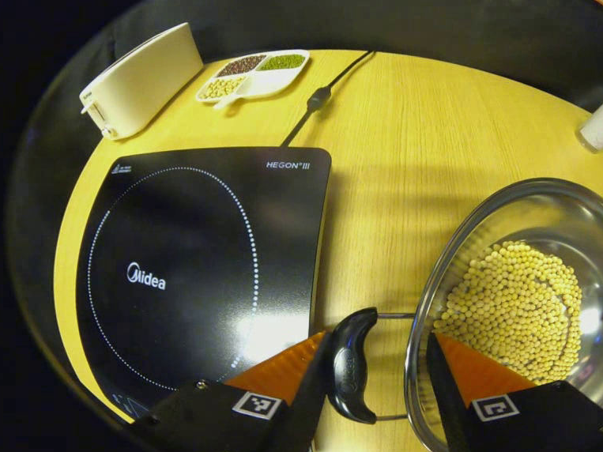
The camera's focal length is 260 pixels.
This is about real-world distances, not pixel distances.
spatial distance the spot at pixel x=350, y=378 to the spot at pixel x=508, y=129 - 33.8 cm
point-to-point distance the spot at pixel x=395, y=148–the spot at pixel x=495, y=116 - 16.2 cm
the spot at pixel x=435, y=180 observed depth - 20.7 cm
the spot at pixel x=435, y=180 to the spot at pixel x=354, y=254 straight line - 11.0 cm
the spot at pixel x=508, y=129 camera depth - 21.3 cm
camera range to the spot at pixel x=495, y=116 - 22.3 cm
